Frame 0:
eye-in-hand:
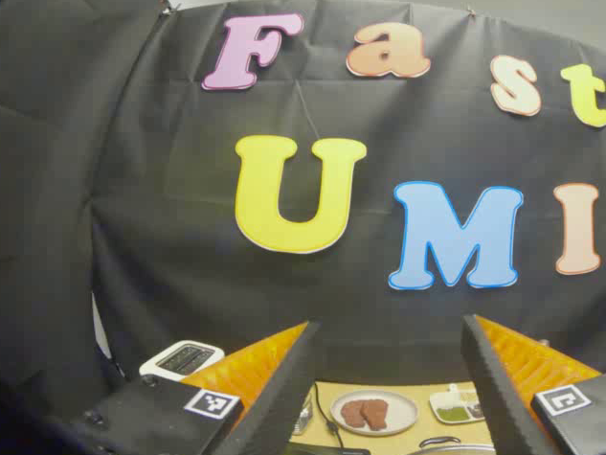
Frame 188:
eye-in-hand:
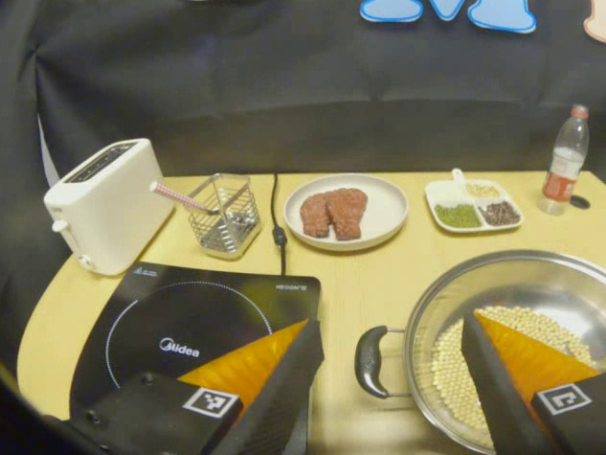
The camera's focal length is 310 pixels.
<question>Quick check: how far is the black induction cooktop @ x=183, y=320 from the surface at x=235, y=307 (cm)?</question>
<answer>roughly 6.9 centimeters</answer>
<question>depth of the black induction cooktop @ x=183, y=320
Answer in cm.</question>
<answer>roughly 33.1 centimeters</answer>
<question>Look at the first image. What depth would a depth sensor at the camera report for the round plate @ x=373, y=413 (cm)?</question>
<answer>roughly 63.6 centimeters</answer>
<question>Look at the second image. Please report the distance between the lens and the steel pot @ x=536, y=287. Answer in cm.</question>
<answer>roughly 28.7 centimeters</answer>
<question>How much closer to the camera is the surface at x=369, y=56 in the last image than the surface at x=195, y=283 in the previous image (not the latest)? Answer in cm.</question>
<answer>38.7 centimeters</answer>
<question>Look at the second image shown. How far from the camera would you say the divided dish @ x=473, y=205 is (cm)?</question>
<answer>roughly 48.0 centimeters</answer>
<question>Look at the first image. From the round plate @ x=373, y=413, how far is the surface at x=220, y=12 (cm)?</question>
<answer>roughly 150.5 centimeters</answer>
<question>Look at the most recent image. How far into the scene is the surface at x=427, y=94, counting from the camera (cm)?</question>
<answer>roughly 50.6 centimeters</answer>
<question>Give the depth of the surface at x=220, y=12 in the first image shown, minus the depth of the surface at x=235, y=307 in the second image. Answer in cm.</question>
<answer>49.2 centimeters</answer>
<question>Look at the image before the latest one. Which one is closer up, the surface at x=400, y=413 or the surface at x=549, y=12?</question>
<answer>the surface at x=400, y=413</answer>
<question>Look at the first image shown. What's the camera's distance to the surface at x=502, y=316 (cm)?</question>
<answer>roughly 69.7 centimeters</answer>
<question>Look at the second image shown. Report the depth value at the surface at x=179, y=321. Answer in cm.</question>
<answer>roughly 33.1 centimeters</answer>
